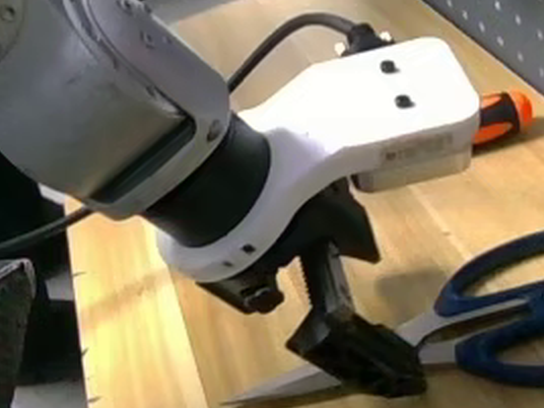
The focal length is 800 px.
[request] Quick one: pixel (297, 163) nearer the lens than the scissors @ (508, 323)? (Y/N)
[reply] Y
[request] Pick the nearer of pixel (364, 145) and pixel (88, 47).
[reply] pixel (88, 47)
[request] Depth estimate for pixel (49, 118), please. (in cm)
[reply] roughly 23.9cm
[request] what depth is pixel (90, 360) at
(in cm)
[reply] roughly 39.5cm
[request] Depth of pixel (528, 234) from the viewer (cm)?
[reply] roughly 37.9cm
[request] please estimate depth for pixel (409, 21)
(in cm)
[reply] roughly 59.1cm
